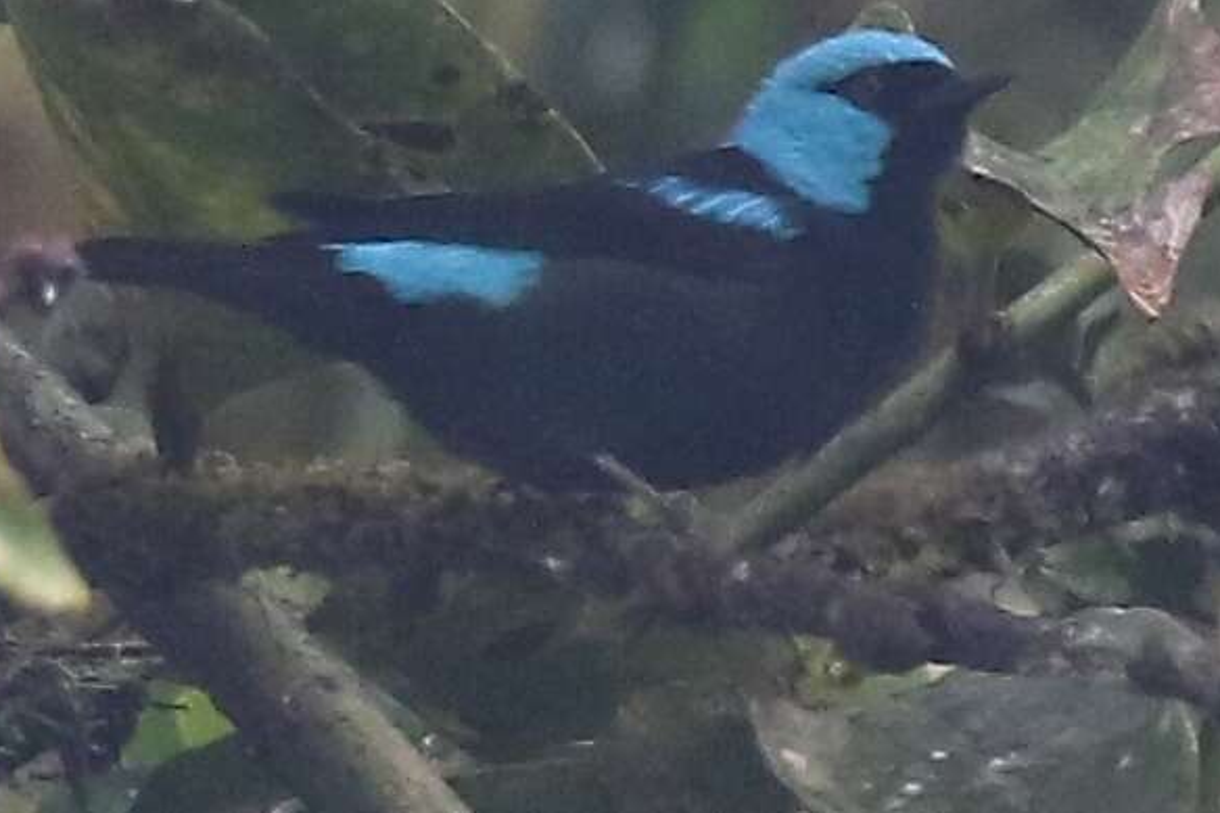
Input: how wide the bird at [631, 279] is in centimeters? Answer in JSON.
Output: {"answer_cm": 6.4}
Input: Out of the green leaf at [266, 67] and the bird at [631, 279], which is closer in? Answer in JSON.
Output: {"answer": "green leaf"}
